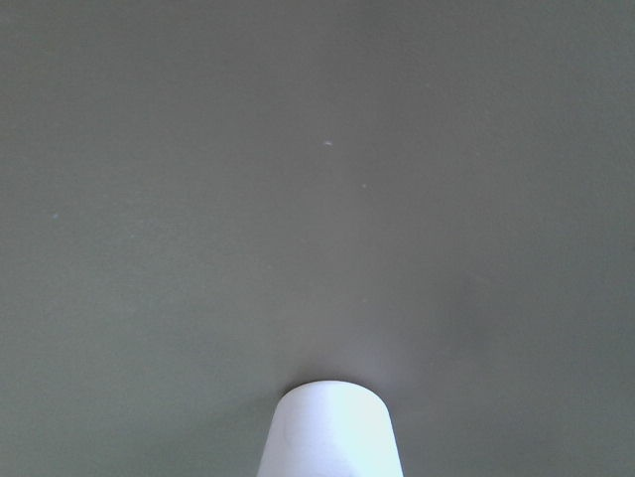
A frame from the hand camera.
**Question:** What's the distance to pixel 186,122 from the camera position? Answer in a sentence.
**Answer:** Pixel 186,122 sits about 14.8 centimeters away.

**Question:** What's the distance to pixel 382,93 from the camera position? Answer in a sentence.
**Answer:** Pixel 382,93 sits about 14.0 centimeters away.

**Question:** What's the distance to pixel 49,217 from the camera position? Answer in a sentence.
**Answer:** Pixel 49,217 sits about 17.4 centimeters away.

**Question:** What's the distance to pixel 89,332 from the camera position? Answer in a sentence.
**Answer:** Pixel 89,332 sits about 21.4 centimeters away.

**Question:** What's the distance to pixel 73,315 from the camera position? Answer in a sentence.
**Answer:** Pixel 73,315 sits about 20.7 centimeters away.

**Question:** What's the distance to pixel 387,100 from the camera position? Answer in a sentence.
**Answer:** Pixel 387,100 sits about 14.1 centimeters away.

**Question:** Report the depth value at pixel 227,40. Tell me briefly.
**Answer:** Roughly 13.3 centimeters.

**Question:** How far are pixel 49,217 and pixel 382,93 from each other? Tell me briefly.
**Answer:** 13.1 centimeters

